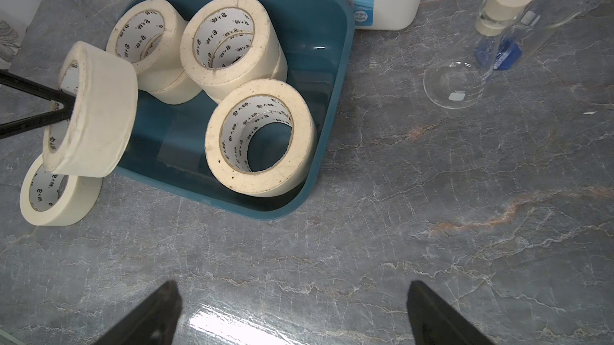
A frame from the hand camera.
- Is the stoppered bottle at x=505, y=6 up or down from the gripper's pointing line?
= up
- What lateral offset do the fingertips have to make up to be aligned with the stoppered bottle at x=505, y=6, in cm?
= right by 14.9
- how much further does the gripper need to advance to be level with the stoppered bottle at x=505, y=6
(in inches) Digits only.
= 5.1
